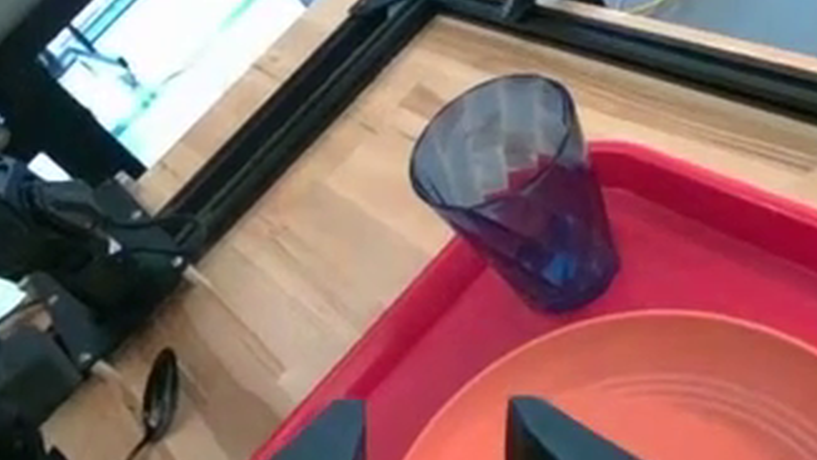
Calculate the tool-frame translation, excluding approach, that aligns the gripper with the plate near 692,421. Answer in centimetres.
right by 14.7 centimetres, down by 14.3 centimetres
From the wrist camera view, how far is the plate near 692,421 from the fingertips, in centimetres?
32.6 centimetres
